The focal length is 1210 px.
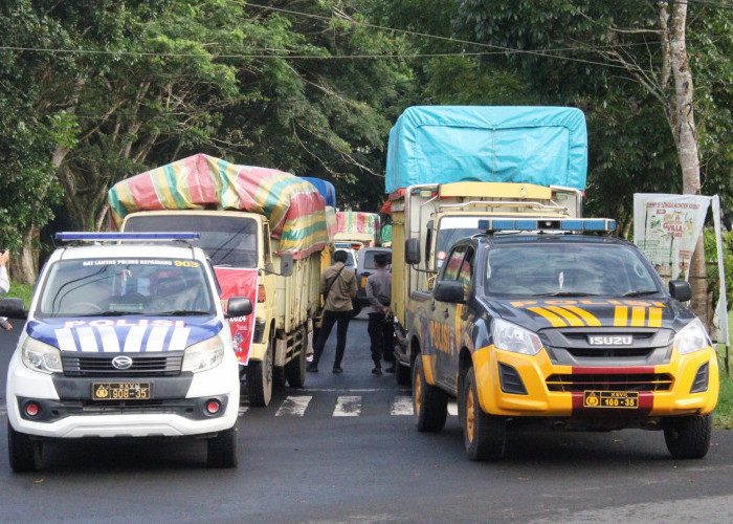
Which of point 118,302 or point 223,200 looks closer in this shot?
point 118,302

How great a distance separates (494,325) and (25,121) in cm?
1832

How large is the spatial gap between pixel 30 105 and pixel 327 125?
509 inches

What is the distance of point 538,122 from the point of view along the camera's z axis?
16.8 m

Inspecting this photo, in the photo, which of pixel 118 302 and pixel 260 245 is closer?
pixel 118 302

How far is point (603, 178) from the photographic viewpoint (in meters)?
22.7

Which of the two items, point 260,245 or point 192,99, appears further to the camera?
point 192,99

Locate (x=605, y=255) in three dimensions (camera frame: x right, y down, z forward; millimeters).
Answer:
(2081, -59, 10523)

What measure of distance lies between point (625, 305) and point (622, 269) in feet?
3.01

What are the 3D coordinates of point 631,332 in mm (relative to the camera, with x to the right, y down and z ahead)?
(2007, 534, 9148)

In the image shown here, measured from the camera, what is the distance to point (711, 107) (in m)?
20.6

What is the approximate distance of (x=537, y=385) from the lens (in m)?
9.07

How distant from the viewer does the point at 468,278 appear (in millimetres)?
10820

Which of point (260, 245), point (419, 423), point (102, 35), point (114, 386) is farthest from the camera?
point (102, 35)

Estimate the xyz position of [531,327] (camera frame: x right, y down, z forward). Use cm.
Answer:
(125, 50, 919)

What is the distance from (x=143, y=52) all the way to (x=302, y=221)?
44.9ft

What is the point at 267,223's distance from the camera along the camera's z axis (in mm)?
15031

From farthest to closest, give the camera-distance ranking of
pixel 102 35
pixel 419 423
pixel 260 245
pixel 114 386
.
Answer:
pixel 102 35, pixel 260 245, pixel 419 423, pixel 114 386

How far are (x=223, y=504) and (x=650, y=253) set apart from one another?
863 cm

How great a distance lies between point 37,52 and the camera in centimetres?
2338

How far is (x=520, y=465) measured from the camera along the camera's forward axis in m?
9.73

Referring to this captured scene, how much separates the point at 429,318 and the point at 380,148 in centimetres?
2659

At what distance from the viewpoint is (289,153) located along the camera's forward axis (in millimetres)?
37438
